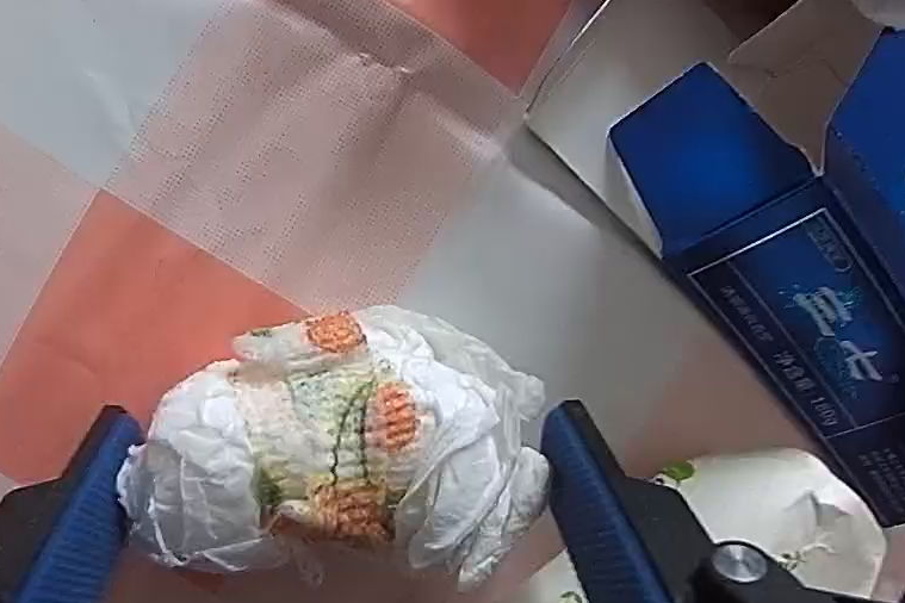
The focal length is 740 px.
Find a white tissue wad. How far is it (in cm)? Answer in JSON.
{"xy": [241, 455], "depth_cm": 9.3}
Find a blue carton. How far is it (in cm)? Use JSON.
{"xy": [857, 235], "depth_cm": 10.5}
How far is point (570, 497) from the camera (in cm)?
9.8
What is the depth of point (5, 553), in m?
0.076
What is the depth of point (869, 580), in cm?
10.4
